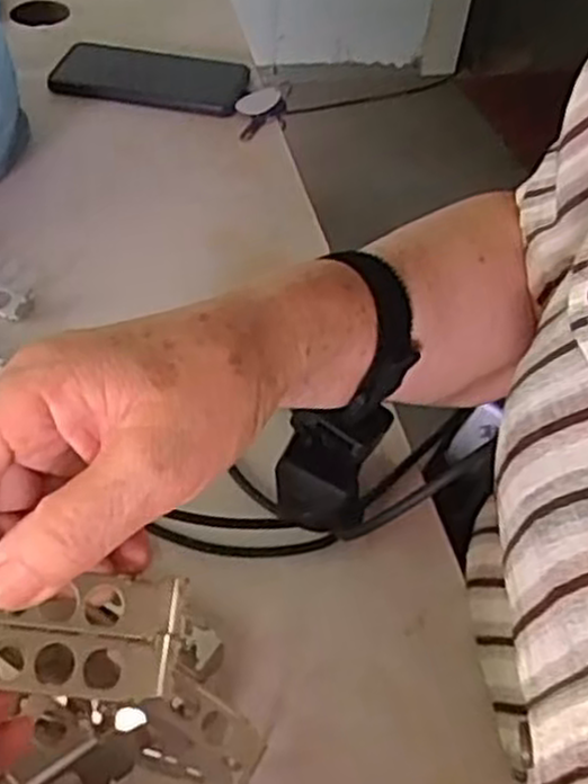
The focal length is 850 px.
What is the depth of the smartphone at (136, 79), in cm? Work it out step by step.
Opposite edges: (54, 66), (247, 92)
Actual size parallel to the image plane ≈ 16.7 cm
Size in the image = sqrt((247 - 54)^2 + (92 - 66)^2) = 195 px
Distance from the camera = focal length * actual size / size in the image = 850 * 16.7 / 195 = 72.8 cm
